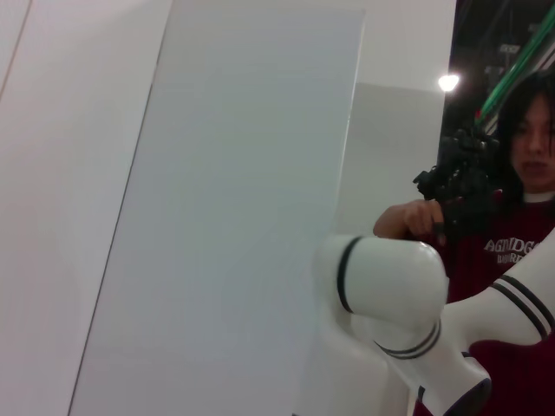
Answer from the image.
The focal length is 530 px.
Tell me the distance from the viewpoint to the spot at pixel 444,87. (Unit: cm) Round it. roughly 216 centimetres
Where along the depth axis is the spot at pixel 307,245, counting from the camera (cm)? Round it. roughly 97 centimetres
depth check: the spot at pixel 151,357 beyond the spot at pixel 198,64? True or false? false
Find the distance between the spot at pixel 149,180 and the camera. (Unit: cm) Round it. roughly 98 centimetres
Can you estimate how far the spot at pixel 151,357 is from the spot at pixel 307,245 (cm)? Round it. roughly 33 centimetres
